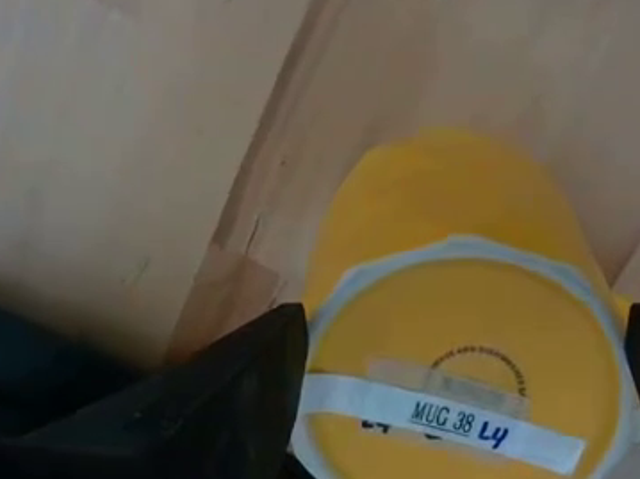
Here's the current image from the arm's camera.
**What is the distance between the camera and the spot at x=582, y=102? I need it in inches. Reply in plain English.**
Around 7.2 inches.

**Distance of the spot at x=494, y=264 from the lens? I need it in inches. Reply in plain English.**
Close to 4.0 inches.

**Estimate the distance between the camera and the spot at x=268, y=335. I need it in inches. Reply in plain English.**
Close to 3.6 inches.

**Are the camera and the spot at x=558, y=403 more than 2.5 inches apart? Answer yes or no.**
yes

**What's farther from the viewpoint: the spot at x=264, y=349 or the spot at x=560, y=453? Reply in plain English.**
The spot at x=560, y=453 is deeper.

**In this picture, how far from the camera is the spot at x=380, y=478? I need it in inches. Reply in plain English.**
It's 4.7 inches away.

